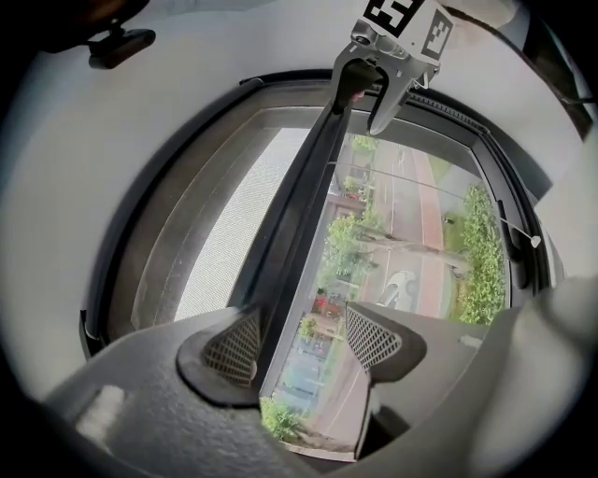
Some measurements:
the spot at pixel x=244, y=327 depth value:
7.9 centimetres
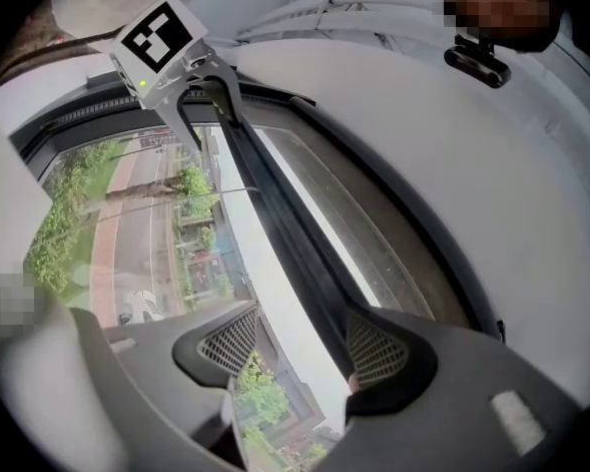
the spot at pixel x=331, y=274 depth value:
11.7 centimetres
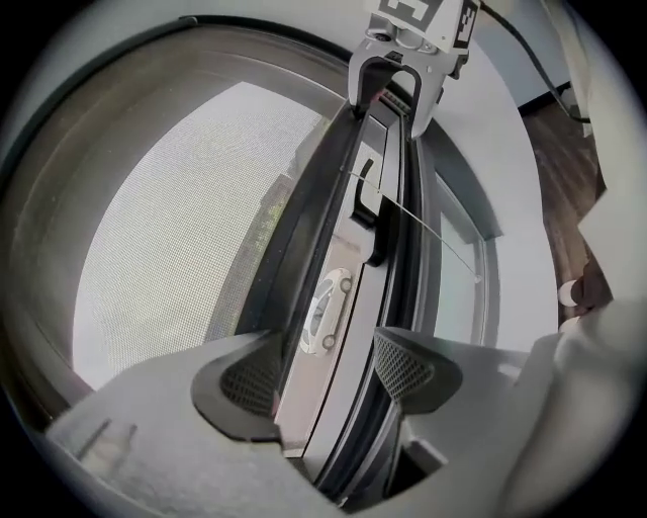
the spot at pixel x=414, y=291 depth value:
16.1 centimetres
